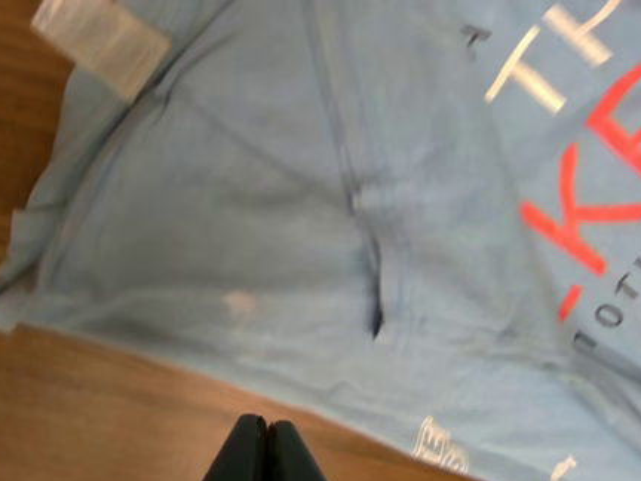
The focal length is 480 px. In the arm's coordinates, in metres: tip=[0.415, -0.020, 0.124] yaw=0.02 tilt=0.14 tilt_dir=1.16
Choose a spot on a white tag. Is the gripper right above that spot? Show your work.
White tag: at (91, 28)
Spot straight below the gripper: (250, 254)
Offset right in the image ≈ -0.060 m
Offset up in the image ≈ 0.089 m
Image right, in the arm's axes = (cos(yaw), sin(yaw)) = (cos(0.02), sin(0.02)) = (1.000, 0.020)
Image up, in the arm's axes = (-sin(yaw), cos(yaw)) = (-0.020, 1.000)
Move = offset right × image right + offset up × image up = -0.060 × (1.000, 0.020) + 0.089 × (-0.020, 1.000) = (-0.062, 0.088) m
Target = tip + move = (0.415, -0.020) + (-0.062, 0.088) = (0.353, 0.068) m
Distance to move = √((-0.062)² + 0.088²) = 0.108 m
Lined up (within 0.02 m)? 0.108 ≥ 0.02, so no
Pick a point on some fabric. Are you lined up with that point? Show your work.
Fabric: at (358, 217)
Spot straight below the gripper: (250, 254)
Offset right in the image ≈ 0.046 m
Offset up in the image ≈ 0.016 m
Image right, in the arm's axes = (cos(yaw), sin(yaw)) = (cos(0.02), sin(0.02)) = (1.000, 0.020)
Image up, in the arm's axes = (-sin(yaw), cos(yaw)) = (-0.020, 1.000)
Move = offset right × image right + offset up × image up = 0.046 × (1.000, 0.020) + 0.016 × (-0.020, 1.000) = (0.046, 0.017) m
Target = tip + move = (0.415, -0.020) + (0.046, 0.017) = (0.461, -0.003) m
Distance to move = √(0.046² + 0.017²) = 0.049 m
Lined up (within 0.02 m)? 0.049 ≥ 0.02, so no
